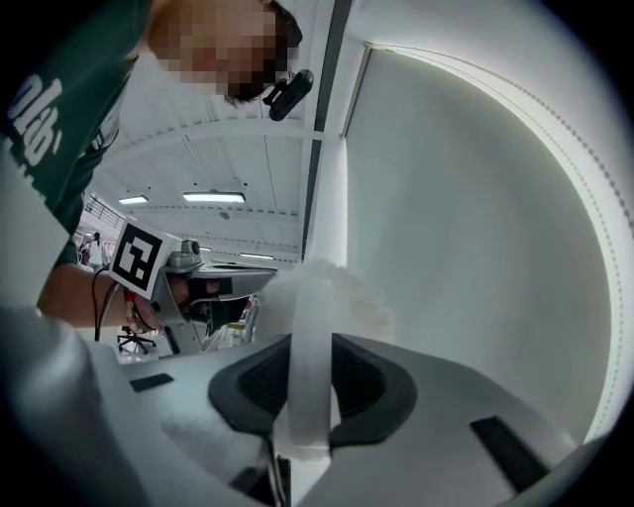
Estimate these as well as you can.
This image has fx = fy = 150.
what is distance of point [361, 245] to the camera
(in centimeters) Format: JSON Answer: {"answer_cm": 57.8}
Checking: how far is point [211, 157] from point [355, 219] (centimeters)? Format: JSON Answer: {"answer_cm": 235.9}
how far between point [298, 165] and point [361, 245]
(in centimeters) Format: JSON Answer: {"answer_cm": 185.0}
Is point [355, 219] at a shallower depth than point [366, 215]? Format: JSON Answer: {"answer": false}
